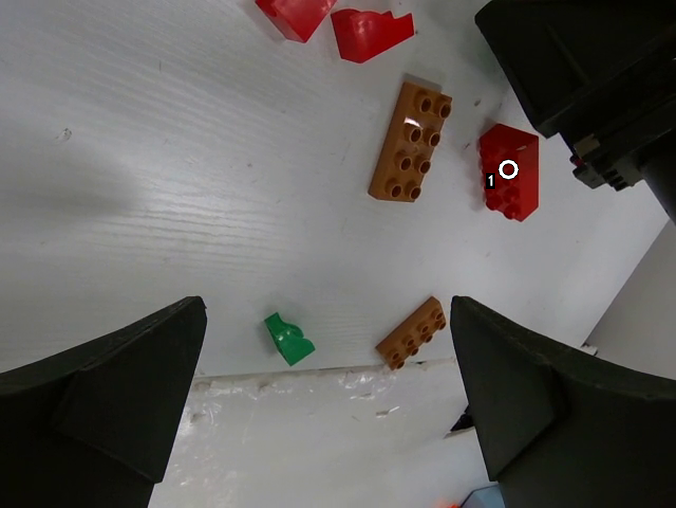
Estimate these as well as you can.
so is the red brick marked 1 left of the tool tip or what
no

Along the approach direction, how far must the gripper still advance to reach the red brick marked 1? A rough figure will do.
about 133 mm

